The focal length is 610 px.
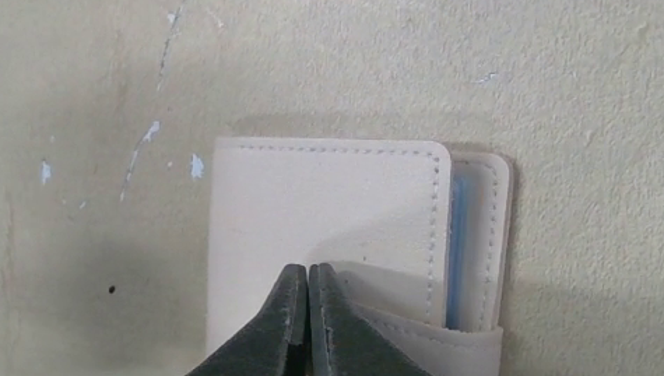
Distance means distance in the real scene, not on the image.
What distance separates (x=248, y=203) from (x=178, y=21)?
63mm

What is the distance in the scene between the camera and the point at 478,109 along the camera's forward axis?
0.489 ft

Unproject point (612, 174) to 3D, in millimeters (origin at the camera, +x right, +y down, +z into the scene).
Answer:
(62, -3, 136)

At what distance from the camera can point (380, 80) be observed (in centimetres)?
16.0

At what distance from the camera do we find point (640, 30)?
13.3 centimetres

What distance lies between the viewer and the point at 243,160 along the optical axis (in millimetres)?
175

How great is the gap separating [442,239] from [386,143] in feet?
0.090

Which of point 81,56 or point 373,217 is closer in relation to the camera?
point 373,217

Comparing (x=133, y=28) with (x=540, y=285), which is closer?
(x=540, y=285)

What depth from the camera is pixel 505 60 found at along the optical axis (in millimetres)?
146

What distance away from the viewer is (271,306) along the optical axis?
111mm

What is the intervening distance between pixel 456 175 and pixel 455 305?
32 millimetres

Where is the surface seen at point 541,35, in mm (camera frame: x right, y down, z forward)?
(48, -35, 142)

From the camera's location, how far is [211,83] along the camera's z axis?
0.185 m

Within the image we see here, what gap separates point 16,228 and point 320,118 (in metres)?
0.137

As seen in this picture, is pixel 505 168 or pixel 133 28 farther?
pixel 133 28

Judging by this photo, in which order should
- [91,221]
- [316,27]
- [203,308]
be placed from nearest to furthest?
1. [316,27]
2. [203,308]
3. [91,221]

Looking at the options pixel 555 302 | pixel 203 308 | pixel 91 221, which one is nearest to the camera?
pixel 555 302

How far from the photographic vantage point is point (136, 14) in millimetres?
198

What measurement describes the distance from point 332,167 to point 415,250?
0.101ft

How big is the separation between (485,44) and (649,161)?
0.046 meters

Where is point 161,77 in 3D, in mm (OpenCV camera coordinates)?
(-55, -35, 194)

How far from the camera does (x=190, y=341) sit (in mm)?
191
